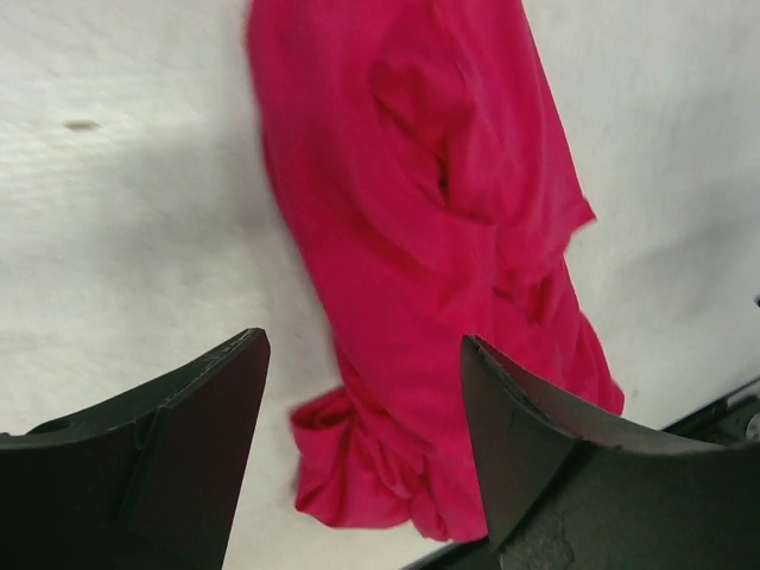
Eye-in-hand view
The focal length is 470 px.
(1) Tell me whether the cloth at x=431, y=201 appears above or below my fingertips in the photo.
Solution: Above.
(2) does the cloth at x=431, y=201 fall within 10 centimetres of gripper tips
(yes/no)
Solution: No.
